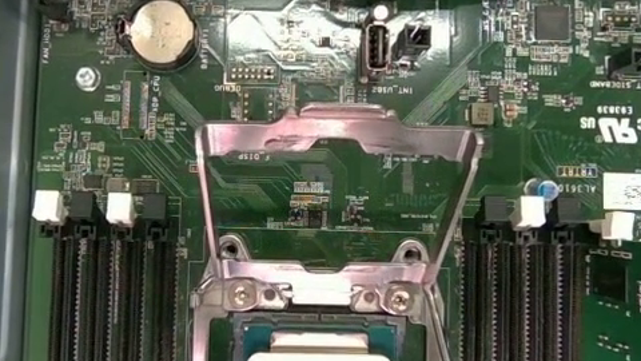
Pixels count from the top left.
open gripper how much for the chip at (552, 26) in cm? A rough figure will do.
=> 1 centimeter
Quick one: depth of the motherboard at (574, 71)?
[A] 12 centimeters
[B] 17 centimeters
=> [B]
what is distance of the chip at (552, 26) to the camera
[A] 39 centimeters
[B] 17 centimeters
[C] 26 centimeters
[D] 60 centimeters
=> [B]
